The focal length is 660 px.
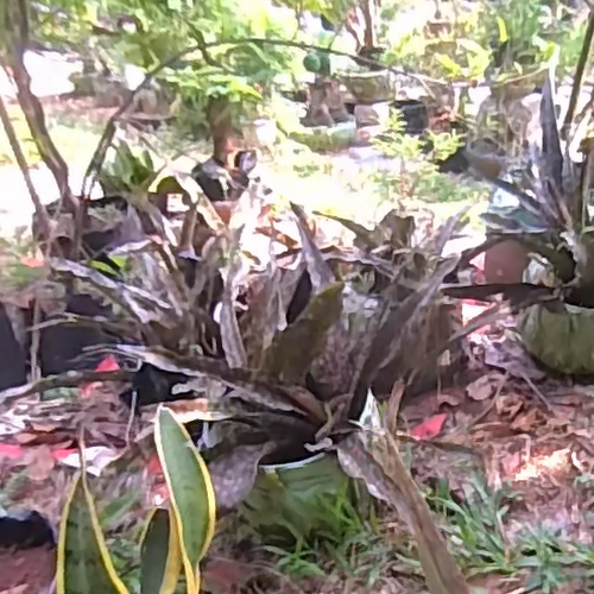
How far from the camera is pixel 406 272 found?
140.3cm

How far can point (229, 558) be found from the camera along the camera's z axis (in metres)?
1.19

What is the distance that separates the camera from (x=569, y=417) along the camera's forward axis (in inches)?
55.36

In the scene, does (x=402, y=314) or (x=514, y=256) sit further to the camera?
(x=514, y=256)

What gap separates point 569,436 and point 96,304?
3.966 ft

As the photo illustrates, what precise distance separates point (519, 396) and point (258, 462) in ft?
2.31

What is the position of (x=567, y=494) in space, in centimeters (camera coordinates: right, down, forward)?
(52.1, 38.0, 116.2)

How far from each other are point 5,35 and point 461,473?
1.57 m

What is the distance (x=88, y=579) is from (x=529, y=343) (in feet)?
4.26

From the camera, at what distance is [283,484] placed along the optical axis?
1076 millimetres

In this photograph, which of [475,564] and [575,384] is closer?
[475,564]

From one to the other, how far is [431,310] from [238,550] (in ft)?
2.02

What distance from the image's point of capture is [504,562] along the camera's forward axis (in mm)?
1028

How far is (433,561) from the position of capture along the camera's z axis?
0.28m

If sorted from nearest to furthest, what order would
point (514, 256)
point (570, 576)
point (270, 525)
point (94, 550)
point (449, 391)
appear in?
point (94, 550) < point (570, 576) < point (270, 525) < point (449, 391) < point (514, 256)

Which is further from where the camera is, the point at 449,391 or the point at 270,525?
the point at 449,391

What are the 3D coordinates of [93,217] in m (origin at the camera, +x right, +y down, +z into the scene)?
(-0.572, -0.202, 2.344)

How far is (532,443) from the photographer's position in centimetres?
133.8

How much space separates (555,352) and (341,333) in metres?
0.63

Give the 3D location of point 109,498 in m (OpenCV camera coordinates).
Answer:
(-0.339, 0.394, 1.338)

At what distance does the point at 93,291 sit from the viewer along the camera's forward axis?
1.90 m

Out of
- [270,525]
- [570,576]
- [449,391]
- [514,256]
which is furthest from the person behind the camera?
[514,256]

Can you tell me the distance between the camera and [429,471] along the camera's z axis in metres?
1.26
